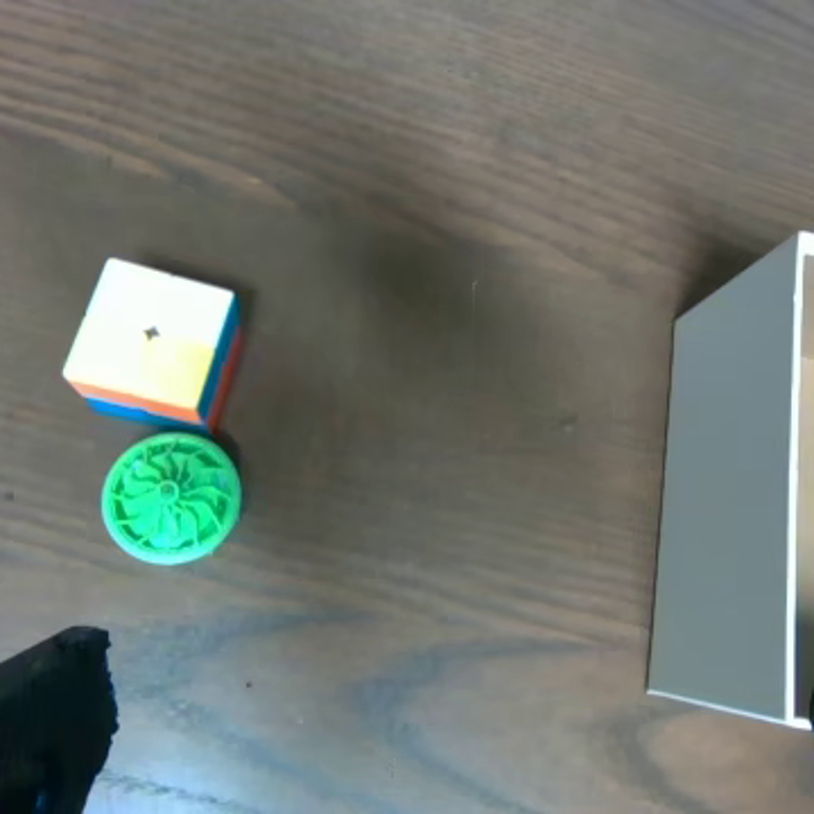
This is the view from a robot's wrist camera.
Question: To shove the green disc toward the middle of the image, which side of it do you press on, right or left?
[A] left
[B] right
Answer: [A] left

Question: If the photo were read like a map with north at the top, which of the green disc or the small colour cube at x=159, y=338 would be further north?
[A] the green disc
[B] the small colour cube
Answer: [B] the small colour cube

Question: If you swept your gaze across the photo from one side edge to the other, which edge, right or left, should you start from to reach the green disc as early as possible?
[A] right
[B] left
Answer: [B] left

